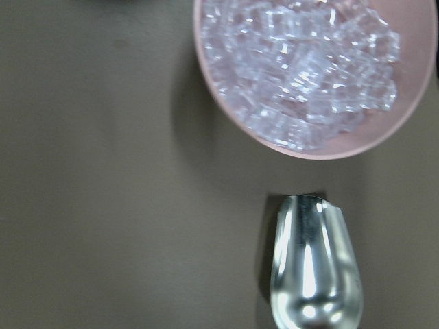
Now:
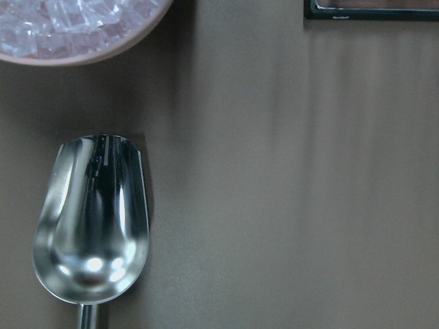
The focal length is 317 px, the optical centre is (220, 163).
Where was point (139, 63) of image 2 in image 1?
hidden
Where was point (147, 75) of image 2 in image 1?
hidden
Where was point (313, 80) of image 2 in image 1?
out of view
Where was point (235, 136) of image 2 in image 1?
[406, 184]
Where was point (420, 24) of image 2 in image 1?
out of view
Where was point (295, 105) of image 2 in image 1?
out of view
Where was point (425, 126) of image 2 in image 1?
out of view
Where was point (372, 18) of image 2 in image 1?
out of view
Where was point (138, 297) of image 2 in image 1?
out of view
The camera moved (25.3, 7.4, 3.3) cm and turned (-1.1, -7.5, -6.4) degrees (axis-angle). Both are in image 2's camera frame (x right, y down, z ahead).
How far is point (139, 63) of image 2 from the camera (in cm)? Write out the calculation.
Same point in image 1: hidden, so can't triangulate
Estimated depth ≈ 30.3 cm
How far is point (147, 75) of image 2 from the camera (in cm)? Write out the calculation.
Same point in image 1: hidden, so can't triangulate
Estimated depth ≈ 30.5 cm
